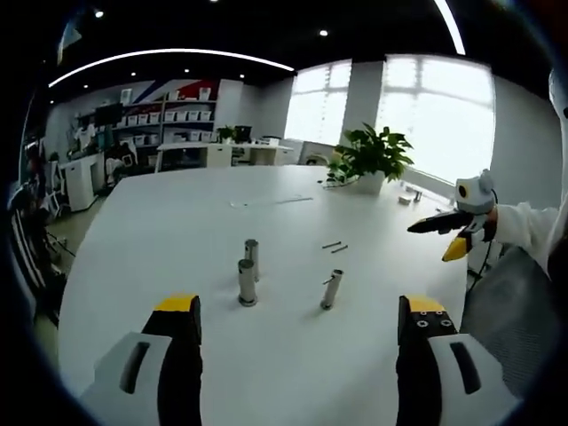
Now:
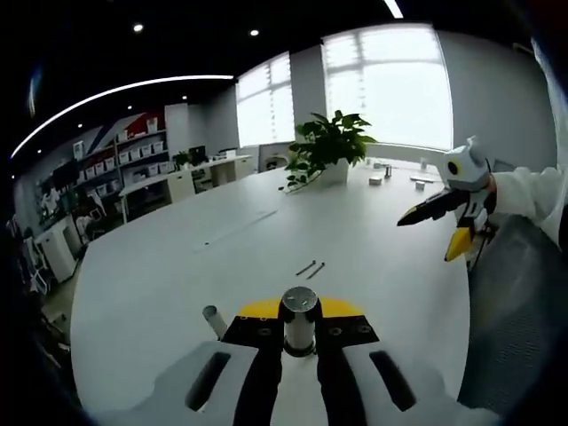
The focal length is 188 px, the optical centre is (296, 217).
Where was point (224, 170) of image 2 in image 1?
[263, 156]
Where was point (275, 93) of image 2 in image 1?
[330, 96]
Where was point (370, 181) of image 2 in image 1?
[400, 199]
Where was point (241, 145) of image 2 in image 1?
[286, 137]
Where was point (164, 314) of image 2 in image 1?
[192, 247]
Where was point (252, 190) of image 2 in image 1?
[292, 176]
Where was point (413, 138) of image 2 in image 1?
[449, 174]
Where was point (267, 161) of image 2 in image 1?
[308, 157]
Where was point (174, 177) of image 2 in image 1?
[214, 148]
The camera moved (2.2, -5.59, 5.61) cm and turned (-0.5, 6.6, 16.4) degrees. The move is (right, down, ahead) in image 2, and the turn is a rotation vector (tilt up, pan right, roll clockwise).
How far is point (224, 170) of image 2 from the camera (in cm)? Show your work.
Same point in image 1: (263, 156)
Lens distortion: too large to triangulate
Depth by eye ≈ 334.0 cm
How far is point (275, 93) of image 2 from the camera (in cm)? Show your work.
Same point in image 1: (330, 96)
Lens distortion: too large to triangulate
Depth by eye ≈ 293.7 cm
